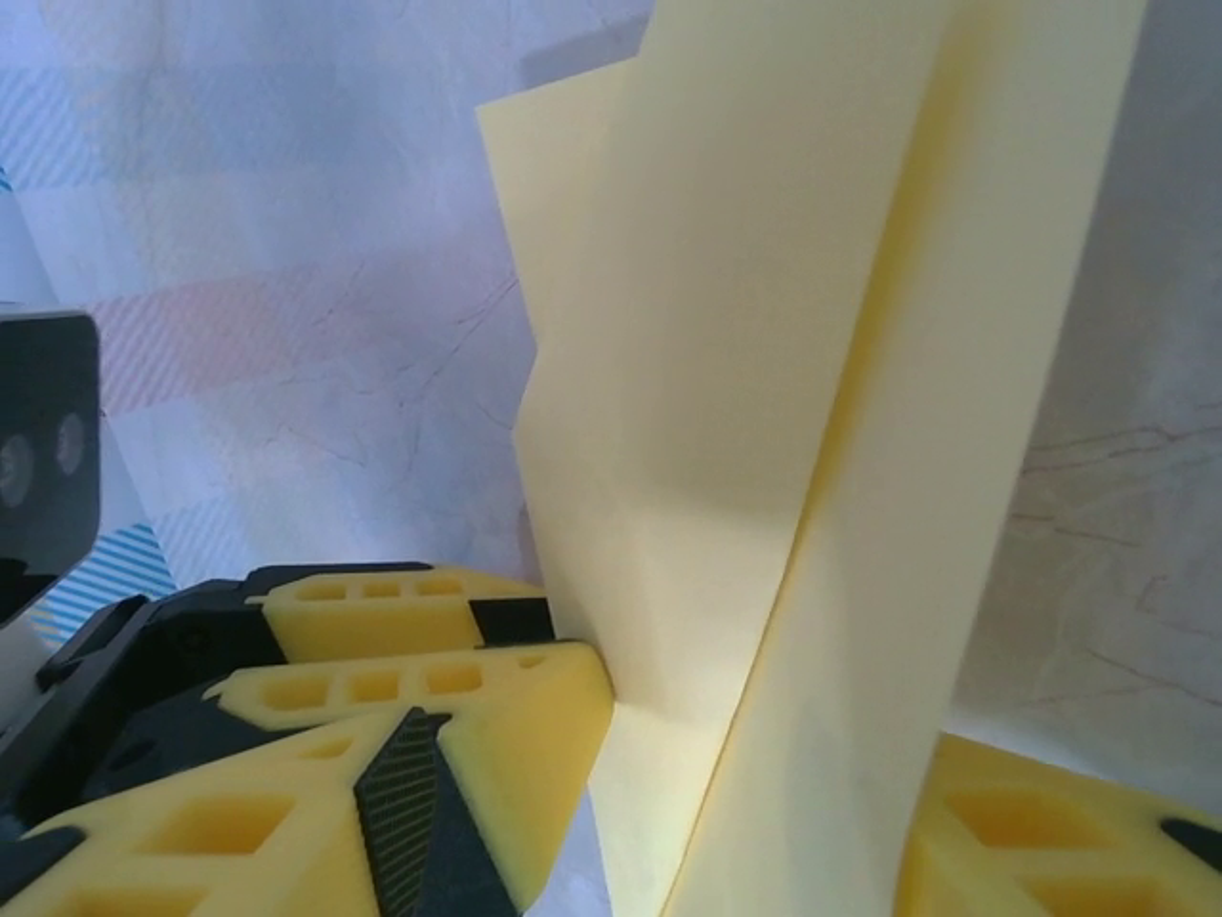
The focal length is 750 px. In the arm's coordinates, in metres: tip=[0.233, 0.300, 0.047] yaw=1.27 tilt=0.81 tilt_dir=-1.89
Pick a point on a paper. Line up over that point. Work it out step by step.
Paper: at (701, 316)
Going straight down, the gripper lands at: (752, 640)
Gap right in the image ≈ -0.013 m
Gap up in the image ≈ 0.046 m
Image right, in the arm's axes = (cos(yaw), sin(yaw)) = (cos(1.27), sin(1.27)) = (0.296, 0.955)
Image up, in the arm's axes = (-sin(yaw), cos(yaw)) = (-0.955, 0.296)
Move = gap right * image right + gap up * image up = -0.013 * (0.296, 0.955) + 0.046 * (-0.955, 0.296) = (-0.048, 0.001) m
Goal = tip + move = (0.233, 0.300) + (-0.048, 0.001) = (0.185, 0.301) m
Length of the move = sqrt((-0.048)^2 + 0.001^2) = 0.048 m
Lined up before moving (within 0.02 m)? 0.048 >= 0.02, so no
